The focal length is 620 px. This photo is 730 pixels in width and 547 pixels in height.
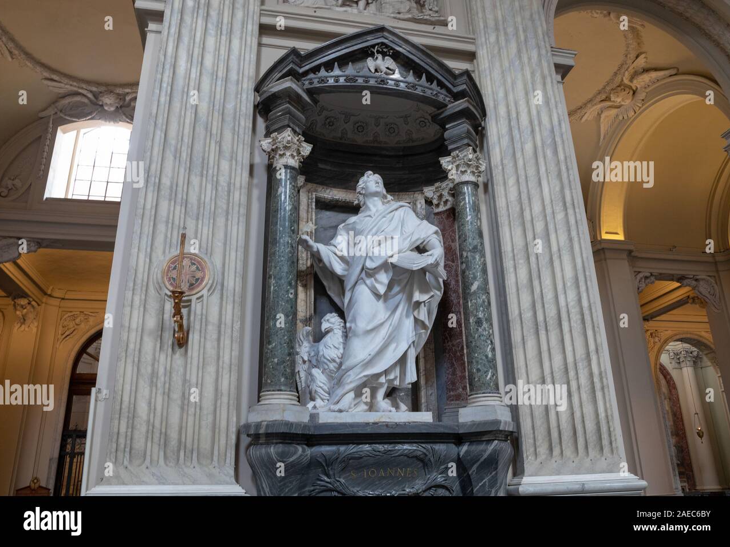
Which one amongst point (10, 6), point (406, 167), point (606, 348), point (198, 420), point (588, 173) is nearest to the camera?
point (198, 420)

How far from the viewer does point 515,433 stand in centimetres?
422

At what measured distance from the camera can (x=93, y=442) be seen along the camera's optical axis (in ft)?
12.0

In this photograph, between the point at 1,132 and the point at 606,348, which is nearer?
the point at 606,348

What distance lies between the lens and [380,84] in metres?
4.75

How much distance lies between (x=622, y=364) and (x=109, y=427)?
7821 mm

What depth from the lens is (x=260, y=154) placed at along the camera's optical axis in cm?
474

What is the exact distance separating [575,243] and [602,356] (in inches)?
34.4

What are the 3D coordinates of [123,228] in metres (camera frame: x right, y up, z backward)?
(-1.61, 0.30, -4.16)

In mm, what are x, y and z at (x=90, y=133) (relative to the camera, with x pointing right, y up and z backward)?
(-4690, 2404, -10672)

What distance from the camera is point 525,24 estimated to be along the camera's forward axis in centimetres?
548

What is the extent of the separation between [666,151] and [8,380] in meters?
11.8

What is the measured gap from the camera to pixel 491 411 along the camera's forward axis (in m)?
4.09

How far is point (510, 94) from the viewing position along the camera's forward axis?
17.1 feet

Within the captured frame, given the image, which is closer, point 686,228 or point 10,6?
point 10,6

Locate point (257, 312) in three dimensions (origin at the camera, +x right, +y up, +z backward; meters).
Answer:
(-0.75, -0.27, -4.33)

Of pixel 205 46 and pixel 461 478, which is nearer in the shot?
pixel 461 478

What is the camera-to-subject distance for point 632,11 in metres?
7.09

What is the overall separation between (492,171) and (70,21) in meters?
6.72

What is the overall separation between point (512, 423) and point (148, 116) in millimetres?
3328

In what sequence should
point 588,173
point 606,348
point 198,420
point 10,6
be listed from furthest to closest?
point 588,173
point 10,6
point 606,348
point 198,420

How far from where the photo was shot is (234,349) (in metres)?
4.05

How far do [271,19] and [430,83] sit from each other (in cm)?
144
